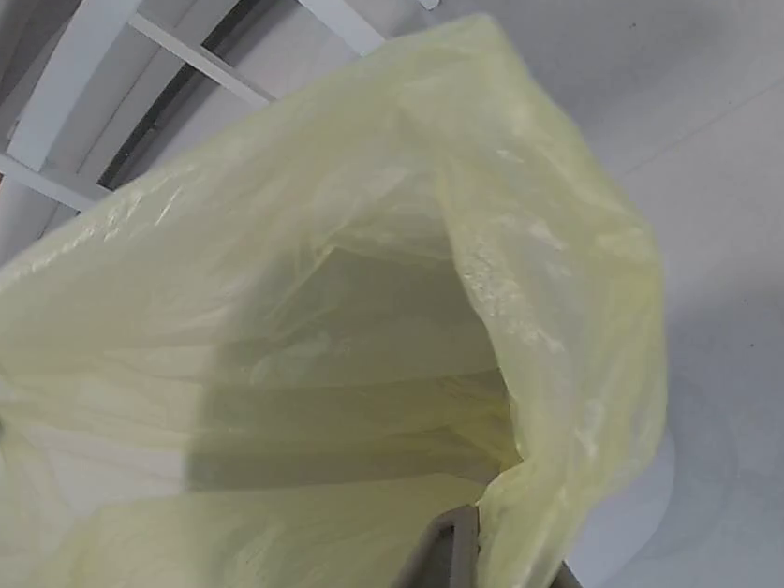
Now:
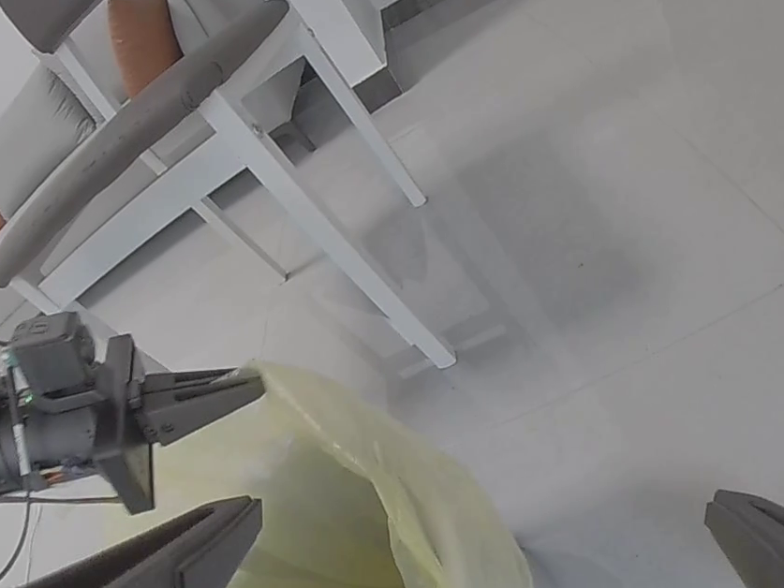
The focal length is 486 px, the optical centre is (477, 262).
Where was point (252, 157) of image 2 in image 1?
out of view
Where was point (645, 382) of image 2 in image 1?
[734, 139]
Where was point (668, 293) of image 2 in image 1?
[744, 41]
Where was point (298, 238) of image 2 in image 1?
[306, 78]
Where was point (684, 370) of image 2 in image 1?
[779, 121]
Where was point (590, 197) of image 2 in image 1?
out of view
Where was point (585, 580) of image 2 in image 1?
[690, 382]
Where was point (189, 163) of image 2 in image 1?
out of view
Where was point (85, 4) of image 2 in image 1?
out of view
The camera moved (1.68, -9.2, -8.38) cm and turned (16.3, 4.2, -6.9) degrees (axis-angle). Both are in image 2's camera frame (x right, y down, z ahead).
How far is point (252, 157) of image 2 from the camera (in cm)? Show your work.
Match in image 1: out of view, so can't triangulate
Estimated depth ≈ 39.4 cm
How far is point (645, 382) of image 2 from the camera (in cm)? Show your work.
Match in image 1: (734, 139)
Lens distortion: too large to triangulate
Estimated depth ≈ 48.2 cm
